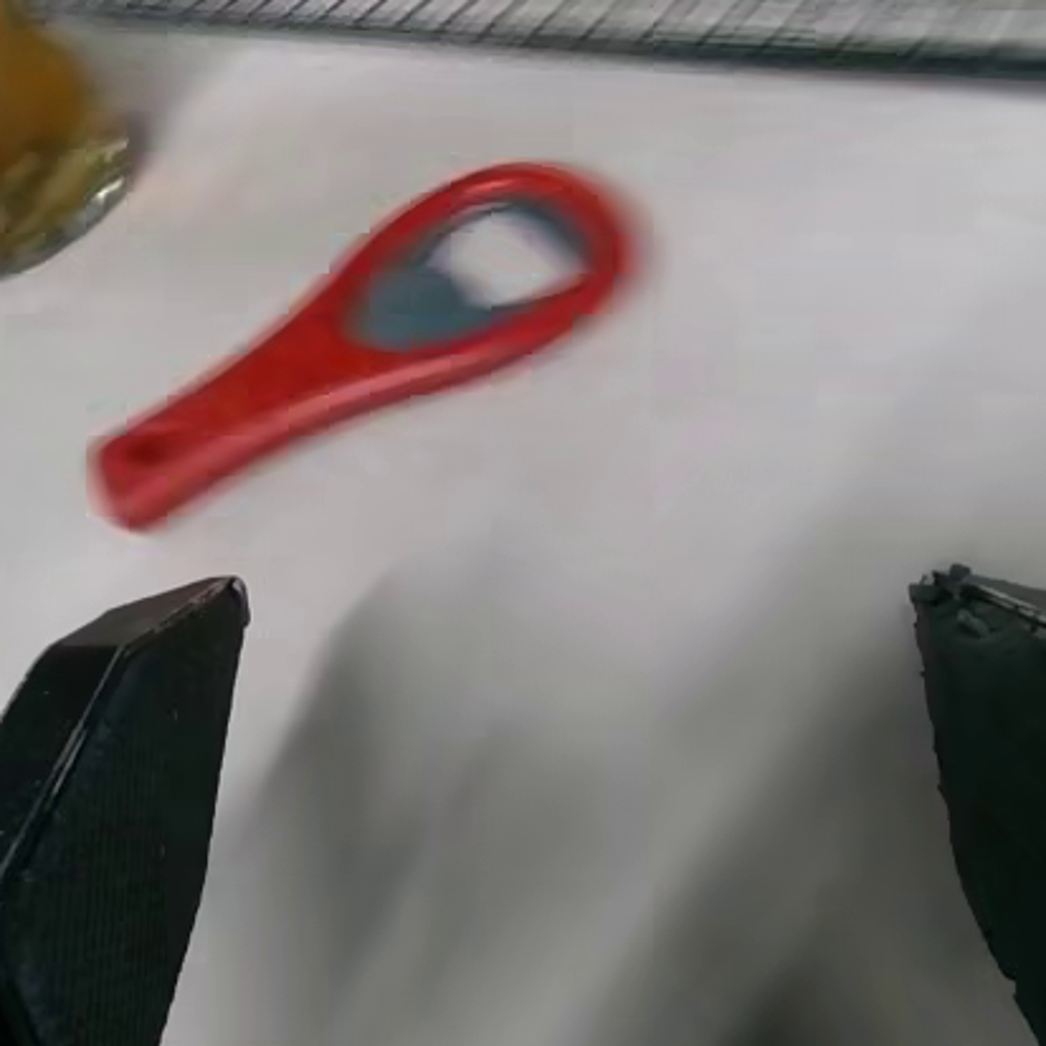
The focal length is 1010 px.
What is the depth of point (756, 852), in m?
0.10
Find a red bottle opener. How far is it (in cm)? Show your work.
Pixel: (386, 333)
Opposite edges: (96, 465), (615, 206)
Apparent size = sqrt((615 - 96)^2 + (465 - 206)^2) = 580 px
Physical size: about 9.2 cm
Depth = focal length * physical size / apparent size = 1010 * 9.2 / 580 = 16.0 cm
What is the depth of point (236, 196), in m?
0.20
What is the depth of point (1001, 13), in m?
0.16
